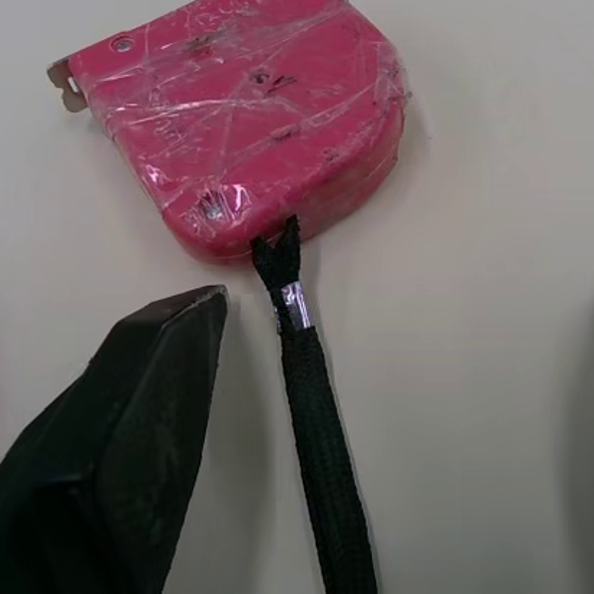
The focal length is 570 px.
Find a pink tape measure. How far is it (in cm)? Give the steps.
Position in the image: (251, 104)
Endpoints: (133, 169), (397, 57)
Size in the image = sqrt((397 - 133)^2 + (169 - 57)^2) = 287 px
True size ≈ 5.6 cm
Depth = focal length * true size / size in the image = 570 * 5.6 / 287 = 11.1 cm
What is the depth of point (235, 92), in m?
0.110
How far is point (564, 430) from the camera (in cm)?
9.6
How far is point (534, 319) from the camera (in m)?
0.105
